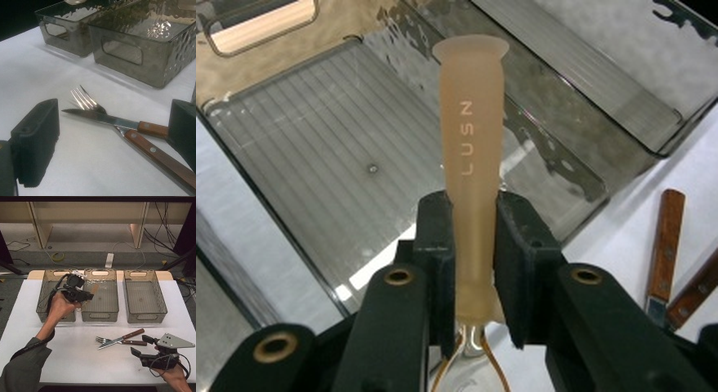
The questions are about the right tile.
am i right that the white table at [717, 164] is further from camera than point [293, 208]
=> yes
How far is it from the white table at [717, 164] over to the pale orange handle at [470, 153]?
=> 34.2 cm
From where this photo was taken, how far away is point [595, 106]?
=> 23.2 cm
Camera distance of point [216, 341]?
=> 20.0 cm
Depth to the pale orange handle at [470, 153], please.
=> 8.2 cm
